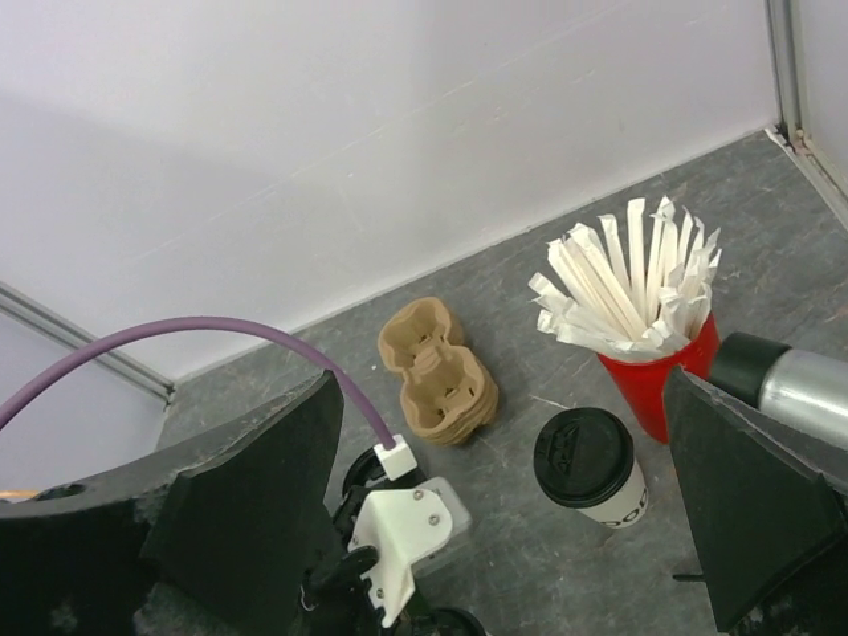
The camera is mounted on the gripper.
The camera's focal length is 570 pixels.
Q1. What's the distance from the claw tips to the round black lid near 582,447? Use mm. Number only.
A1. 359

